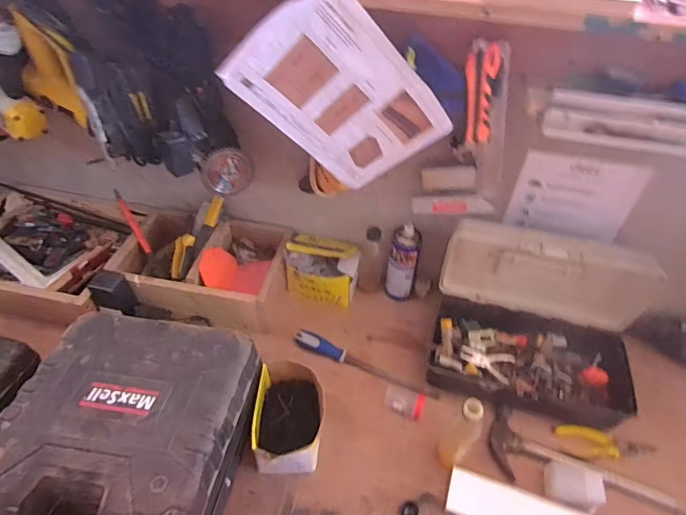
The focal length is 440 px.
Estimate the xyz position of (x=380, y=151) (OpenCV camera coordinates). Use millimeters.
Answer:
(61, -171, 696)

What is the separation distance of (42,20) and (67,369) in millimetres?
566

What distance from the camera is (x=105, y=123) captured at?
759 millimetres

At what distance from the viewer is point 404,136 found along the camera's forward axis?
666 mm

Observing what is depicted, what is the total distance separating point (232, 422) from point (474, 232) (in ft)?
1.730

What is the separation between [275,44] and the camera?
58.8cm

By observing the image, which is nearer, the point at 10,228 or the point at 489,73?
the point at 489,73

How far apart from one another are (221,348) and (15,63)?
62.8 cm

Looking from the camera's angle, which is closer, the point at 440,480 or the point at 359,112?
the point at 359,112

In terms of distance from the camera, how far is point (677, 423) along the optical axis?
2.768 ft

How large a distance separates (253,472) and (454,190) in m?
0.612

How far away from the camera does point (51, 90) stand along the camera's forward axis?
847mm

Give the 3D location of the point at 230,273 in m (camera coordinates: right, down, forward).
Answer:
(-0.248, 0.034, 0.982)

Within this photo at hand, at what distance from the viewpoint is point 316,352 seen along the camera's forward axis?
3.031 ft

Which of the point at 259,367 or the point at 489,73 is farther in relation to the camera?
the point at 259,367

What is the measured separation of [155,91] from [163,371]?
478 mm

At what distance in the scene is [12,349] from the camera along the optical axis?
0.821 m

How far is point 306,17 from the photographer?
0.567 meters

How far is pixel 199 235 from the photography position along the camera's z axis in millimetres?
999

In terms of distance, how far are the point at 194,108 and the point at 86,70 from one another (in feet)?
0.586

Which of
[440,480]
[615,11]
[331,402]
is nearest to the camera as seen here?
[615,11]

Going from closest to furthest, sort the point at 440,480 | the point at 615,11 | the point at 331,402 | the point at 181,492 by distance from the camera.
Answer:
the point at 615,11 → the point at 181,492 → the point at 440,480 → the point at 331,402

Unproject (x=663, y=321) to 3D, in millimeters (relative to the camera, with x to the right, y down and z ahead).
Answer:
(678, 134, 908)
